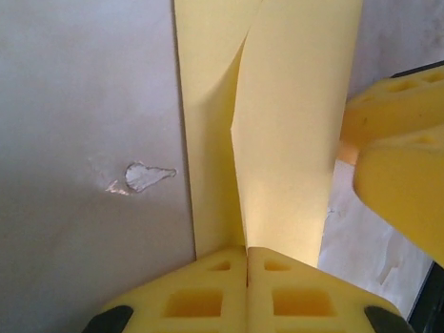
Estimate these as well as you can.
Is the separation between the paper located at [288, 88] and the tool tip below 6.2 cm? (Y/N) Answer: Y
